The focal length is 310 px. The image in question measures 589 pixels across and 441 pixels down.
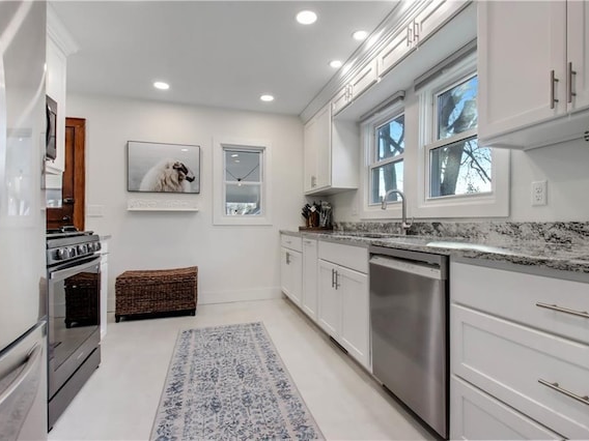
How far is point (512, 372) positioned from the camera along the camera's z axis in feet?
3.45

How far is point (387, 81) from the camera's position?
2444 mm

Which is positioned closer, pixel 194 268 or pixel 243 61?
pixel 243 61

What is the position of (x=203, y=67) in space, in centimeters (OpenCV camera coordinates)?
(-87, -147, 304)

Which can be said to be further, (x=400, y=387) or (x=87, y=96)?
(x=87, y=96)

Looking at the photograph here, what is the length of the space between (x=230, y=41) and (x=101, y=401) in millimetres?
2700

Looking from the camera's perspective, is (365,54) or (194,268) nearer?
(365,54)

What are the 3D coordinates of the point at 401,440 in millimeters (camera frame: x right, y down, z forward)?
(516, 1054, 1475)

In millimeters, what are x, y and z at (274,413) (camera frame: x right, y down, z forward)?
(-107, 1052, 1705)

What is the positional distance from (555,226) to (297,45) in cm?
226

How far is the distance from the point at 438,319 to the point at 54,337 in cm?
191

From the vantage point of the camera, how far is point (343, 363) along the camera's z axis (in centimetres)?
230

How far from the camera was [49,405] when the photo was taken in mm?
1609

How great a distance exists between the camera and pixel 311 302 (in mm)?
2996

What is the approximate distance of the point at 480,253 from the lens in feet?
3.81

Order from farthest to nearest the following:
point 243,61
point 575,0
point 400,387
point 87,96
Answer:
point 87,96, point 243,61, point 400,387, point 575,0

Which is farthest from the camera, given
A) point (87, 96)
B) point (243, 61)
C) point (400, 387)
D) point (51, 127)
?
point (87, 96)

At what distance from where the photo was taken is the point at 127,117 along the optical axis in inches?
150

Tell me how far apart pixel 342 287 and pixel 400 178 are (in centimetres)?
122

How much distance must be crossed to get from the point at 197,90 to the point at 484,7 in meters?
2.96

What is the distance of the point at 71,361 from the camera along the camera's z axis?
6.12ft

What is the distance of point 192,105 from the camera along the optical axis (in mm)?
4017

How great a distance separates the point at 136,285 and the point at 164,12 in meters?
2.55
